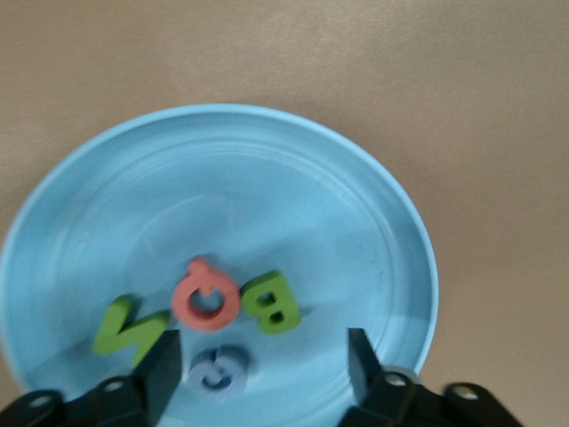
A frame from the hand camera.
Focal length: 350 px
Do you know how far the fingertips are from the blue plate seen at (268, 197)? approximately 6.8 cm
